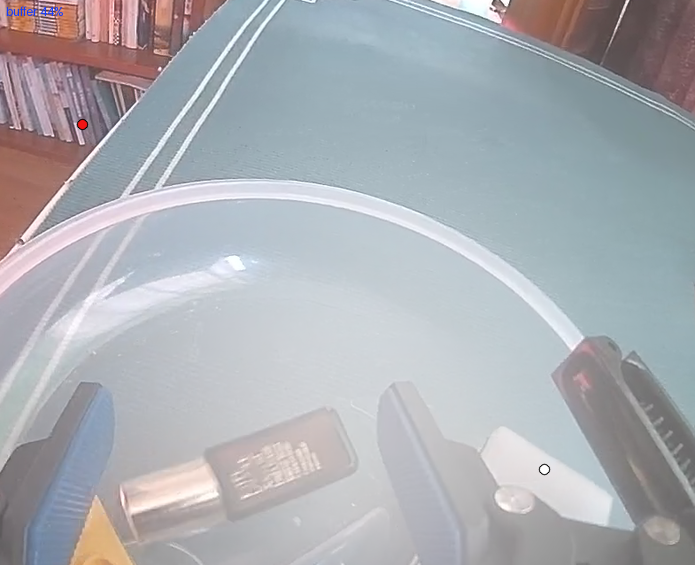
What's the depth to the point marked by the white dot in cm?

14.8 cm

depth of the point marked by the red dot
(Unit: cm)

122.0 cm

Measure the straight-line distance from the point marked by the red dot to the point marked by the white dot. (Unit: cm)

137.0 cm

